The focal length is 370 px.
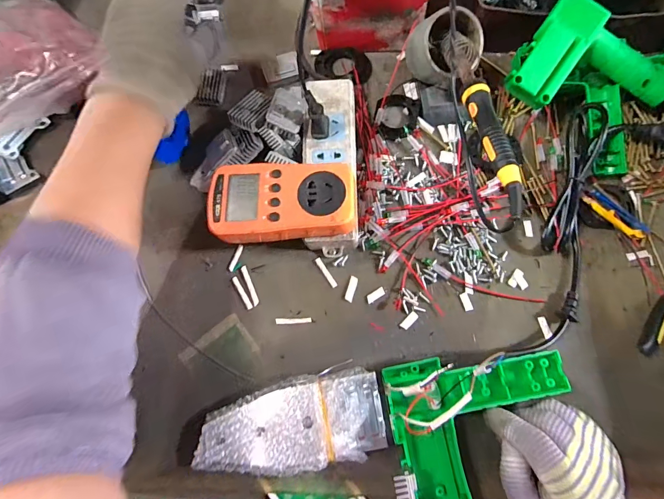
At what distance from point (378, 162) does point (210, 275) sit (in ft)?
0.68

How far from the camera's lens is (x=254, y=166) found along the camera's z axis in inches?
13.40

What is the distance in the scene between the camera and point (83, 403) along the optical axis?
0.787 ft

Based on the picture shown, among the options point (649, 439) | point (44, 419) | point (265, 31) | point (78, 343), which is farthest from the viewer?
point (265, 31)

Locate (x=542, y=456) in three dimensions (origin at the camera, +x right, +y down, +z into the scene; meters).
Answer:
(0.152, 0.149, 0.255)

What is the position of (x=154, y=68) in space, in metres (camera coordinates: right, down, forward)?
(-0.134, -0.139, 0.294)

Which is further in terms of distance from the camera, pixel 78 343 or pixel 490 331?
pixel 490 331

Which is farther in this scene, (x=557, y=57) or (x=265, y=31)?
(x=265, y=31)

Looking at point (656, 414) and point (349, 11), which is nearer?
point (656, 414)

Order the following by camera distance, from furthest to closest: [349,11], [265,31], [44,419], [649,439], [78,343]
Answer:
[265,31] > [349,11] > [649,439] > [78,343] > [44,419]

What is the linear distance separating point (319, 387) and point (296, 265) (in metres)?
0.12

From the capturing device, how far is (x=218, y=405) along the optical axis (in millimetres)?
341

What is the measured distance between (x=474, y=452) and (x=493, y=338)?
99 millimetres

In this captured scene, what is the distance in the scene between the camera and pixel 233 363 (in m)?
0.35

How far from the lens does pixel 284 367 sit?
347 millimetres

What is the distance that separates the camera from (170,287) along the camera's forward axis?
0.38 meters

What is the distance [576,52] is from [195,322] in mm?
459

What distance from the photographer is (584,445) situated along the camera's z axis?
26.1 cm

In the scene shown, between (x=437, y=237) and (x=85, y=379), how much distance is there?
30.0 centimetres

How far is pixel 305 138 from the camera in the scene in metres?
0.38

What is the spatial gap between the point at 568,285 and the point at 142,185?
0.39 metres

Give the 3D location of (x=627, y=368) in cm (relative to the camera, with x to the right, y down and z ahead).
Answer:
(27.1, 10.9, 31.4)

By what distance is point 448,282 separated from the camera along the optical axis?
0.35 m
